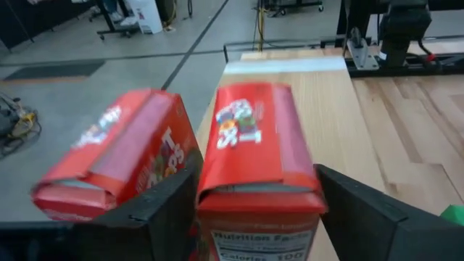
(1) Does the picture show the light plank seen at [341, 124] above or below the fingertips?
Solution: Above.
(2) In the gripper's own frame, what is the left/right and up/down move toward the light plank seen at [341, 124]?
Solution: 11.1 centimeters right; 2.7 centimeters down.
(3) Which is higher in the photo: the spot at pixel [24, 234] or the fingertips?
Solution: The fingertips.
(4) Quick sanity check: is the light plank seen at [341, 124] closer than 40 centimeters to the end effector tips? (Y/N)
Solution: Y.
